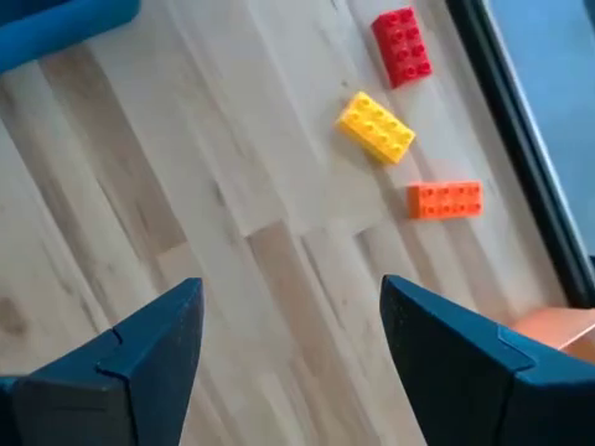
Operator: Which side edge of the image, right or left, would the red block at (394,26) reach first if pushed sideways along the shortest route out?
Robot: right
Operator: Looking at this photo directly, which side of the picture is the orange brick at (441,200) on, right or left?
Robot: right
